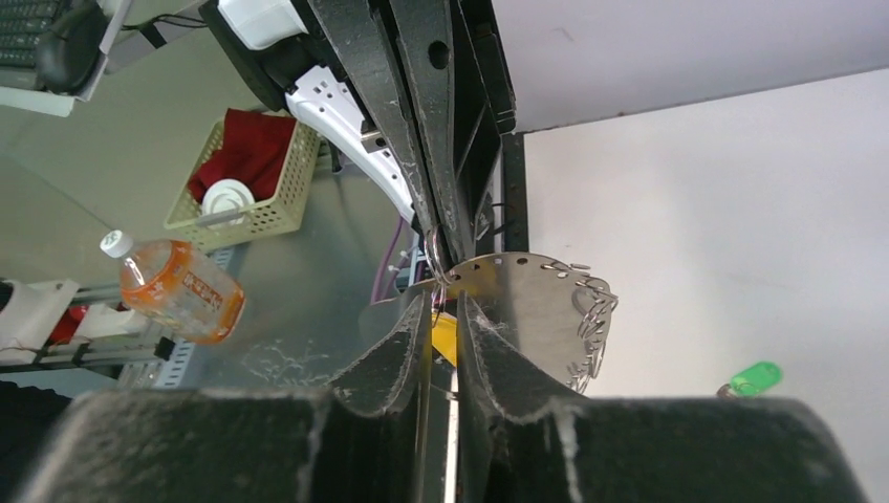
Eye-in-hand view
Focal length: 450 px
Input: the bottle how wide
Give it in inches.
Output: 4.1 inches
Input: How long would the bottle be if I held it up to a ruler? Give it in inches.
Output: 7.7 inches
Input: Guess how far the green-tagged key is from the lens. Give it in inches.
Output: 16.9 inches
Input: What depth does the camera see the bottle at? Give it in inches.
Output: 22.4 inches
